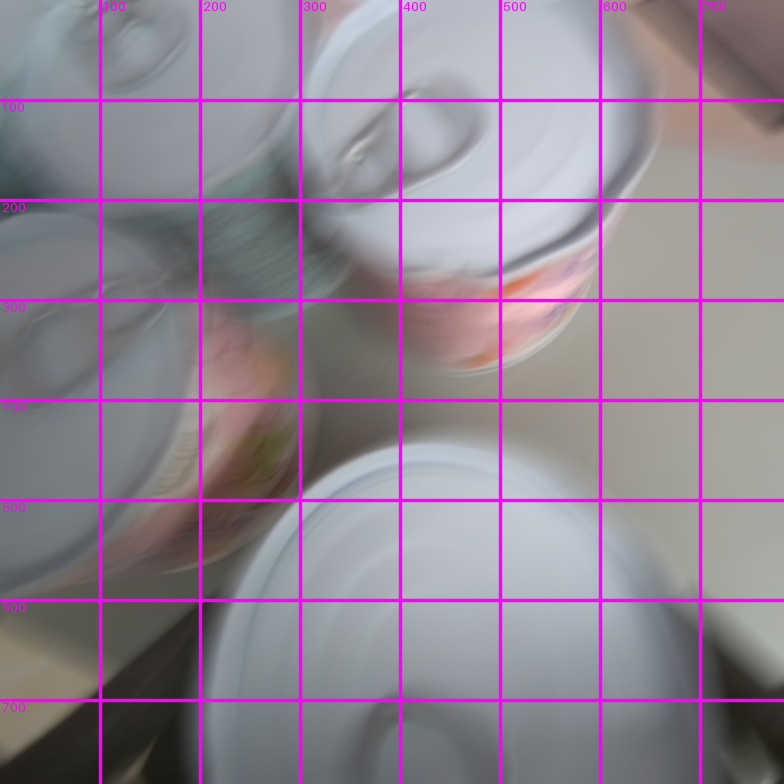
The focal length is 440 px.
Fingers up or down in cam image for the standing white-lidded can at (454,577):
Up.
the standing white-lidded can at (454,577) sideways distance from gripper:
4 mm right.
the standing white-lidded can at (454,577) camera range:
73 mm.
